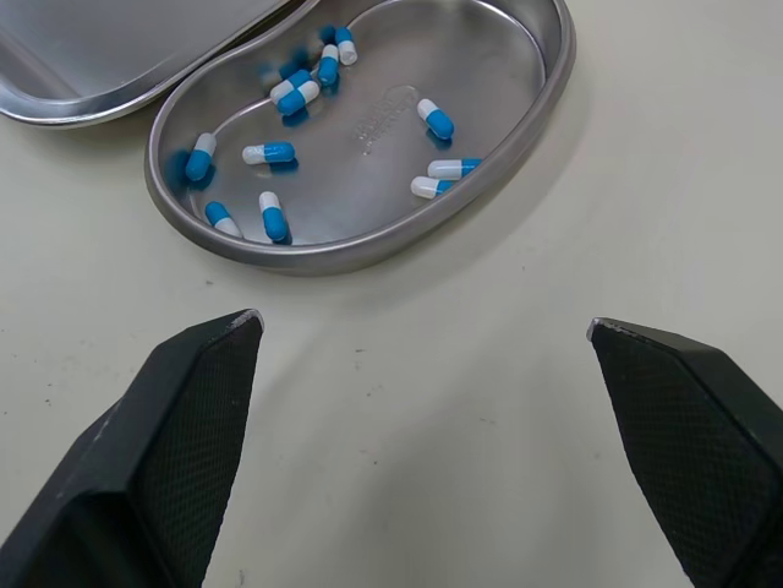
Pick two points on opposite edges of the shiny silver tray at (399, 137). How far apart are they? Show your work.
Actual size ≈ 13.5 cm
Endpoints: (151, 137), (535, 137)
Size in pixels = 535 − 151 = 384 px
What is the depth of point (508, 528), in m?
0.124
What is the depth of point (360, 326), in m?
0.158
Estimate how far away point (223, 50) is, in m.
0.185
